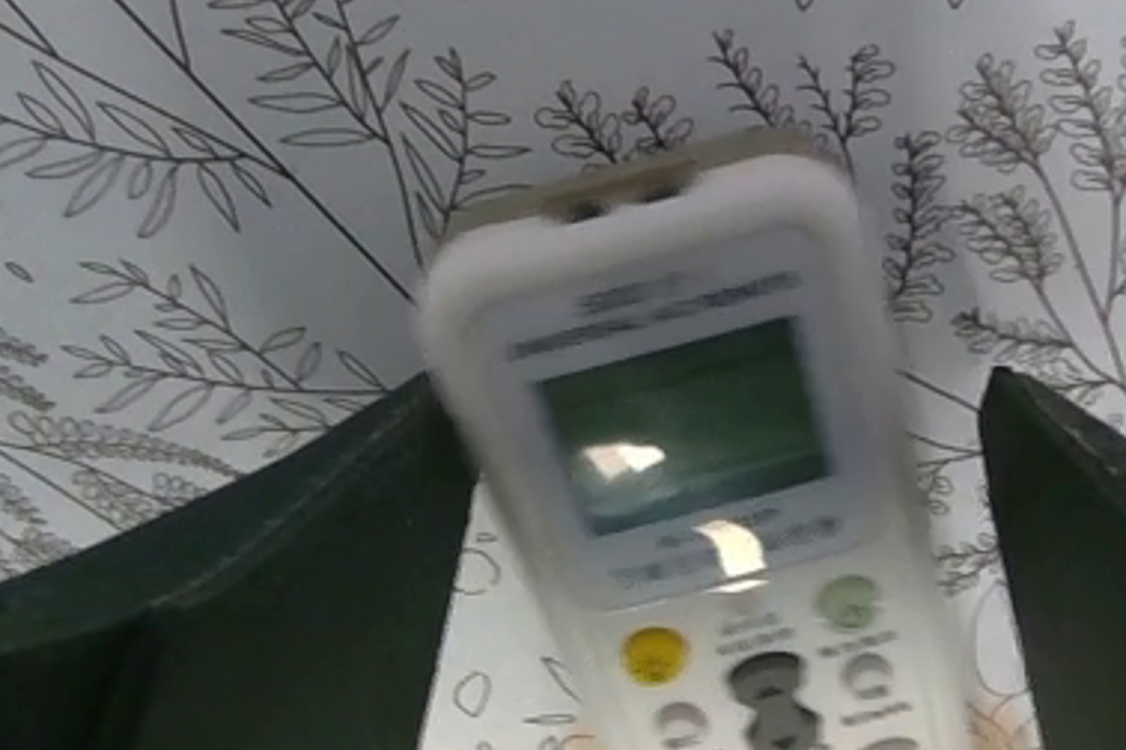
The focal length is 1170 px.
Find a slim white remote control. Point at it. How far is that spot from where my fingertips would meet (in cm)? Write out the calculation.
Where the fingertips would meet: pixel (728, 399), depth ≈ 14.9 cm
Slim white remote control: pixel (659, 337), depth ≈ 12.4 cm
Forward = object depth - fingertip depth = 12.4 - 14.9 = -2.5 cm
Right of the fingertips ≈ -0.7 cm
Down from the fingertips ≈ -1.0 cm
Distance = √(forward² + right² + down²) = √((-2.5)² + (-0.7)² + (-1.0)²) = 2.8 cm
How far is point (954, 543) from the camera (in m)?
0.17
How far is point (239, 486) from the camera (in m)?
0.10
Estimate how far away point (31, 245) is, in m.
0.14
